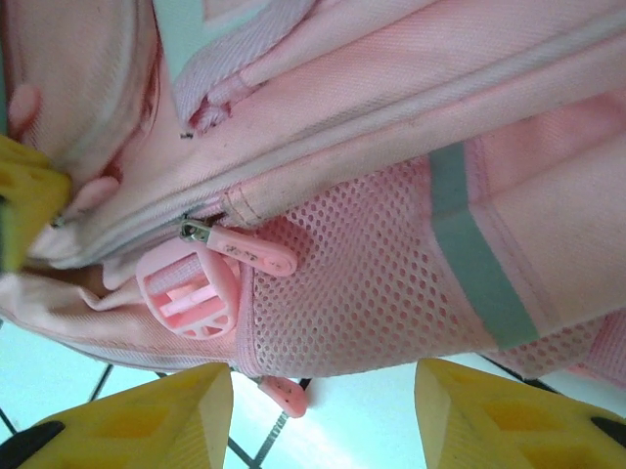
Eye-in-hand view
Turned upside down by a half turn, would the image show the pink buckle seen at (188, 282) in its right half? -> yes
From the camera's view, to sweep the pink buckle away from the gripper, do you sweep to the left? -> yes
